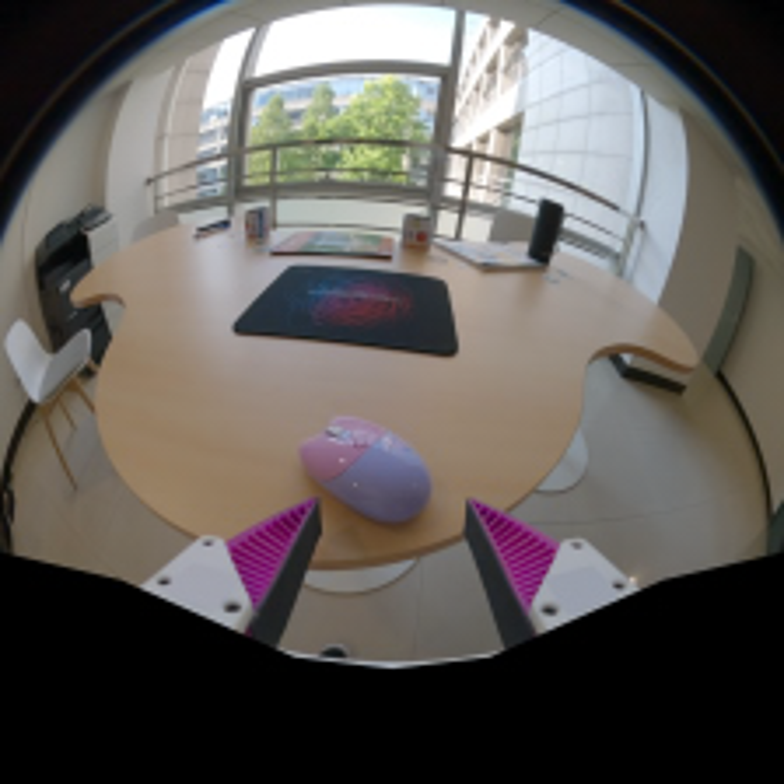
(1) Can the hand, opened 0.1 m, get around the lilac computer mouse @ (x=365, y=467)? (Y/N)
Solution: Y.
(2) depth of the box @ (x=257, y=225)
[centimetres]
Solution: 67.5
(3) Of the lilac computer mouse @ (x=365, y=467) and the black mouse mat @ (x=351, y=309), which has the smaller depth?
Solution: lilac computer mouse
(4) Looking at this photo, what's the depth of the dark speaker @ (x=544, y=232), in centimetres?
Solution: 74.2
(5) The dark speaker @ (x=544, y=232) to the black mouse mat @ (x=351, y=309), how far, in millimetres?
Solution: 700
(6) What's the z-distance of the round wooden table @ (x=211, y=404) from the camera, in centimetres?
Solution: 26.5
